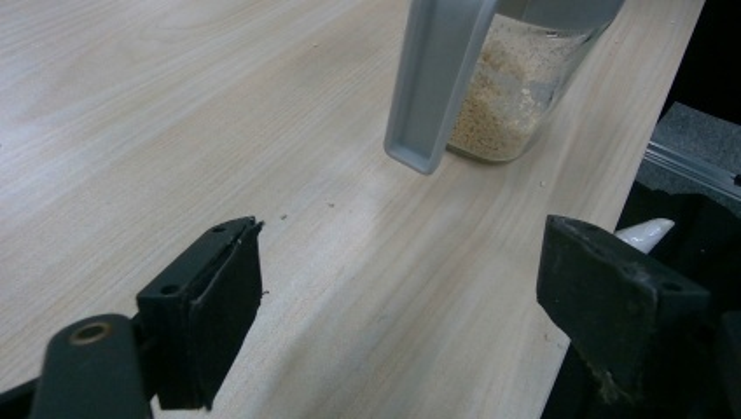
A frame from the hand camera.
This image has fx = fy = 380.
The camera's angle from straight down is 35°.
